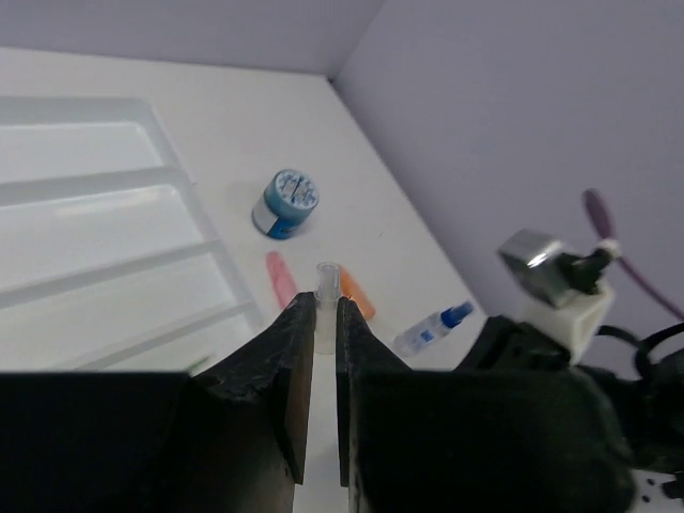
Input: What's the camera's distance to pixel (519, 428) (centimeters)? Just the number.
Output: 3.1
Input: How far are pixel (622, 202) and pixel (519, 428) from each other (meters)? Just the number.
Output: 0.682
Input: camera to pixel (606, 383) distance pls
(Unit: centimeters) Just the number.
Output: 24.9
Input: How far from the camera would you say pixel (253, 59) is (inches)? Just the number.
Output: 27.8
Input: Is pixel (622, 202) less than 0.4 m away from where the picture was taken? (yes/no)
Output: No.
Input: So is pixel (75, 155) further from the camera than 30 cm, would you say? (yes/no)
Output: Yes.
